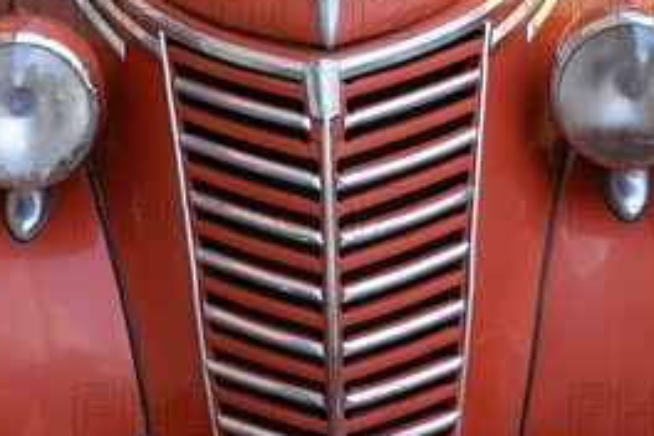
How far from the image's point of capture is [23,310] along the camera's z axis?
10.4 feet

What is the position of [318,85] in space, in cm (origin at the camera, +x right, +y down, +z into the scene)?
(-1, -20, 304)

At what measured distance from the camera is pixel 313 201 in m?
3.06

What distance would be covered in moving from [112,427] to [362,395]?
0.42 meters

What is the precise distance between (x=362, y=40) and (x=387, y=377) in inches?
20.8

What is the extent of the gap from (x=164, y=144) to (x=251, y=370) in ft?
1.29

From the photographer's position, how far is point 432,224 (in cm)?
315

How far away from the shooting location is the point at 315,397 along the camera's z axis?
121 inches

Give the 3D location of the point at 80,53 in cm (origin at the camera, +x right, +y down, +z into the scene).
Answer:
(-39, -26, 317)

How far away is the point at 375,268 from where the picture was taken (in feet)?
10.2

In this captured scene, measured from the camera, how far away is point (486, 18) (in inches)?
127

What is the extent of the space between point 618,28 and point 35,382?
107cm

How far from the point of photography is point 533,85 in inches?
130

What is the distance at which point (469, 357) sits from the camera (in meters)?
3.16

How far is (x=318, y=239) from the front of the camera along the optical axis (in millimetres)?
3055

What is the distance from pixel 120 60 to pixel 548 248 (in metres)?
0.78

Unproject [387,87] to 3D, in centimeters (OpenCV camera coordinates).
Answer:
(9, -20, 310)

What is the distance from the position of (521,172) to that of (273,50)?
0.47m
